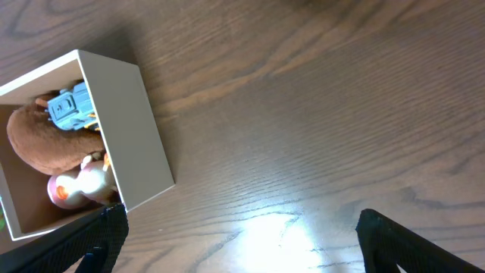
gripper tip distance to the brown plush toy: 32.9 cm.
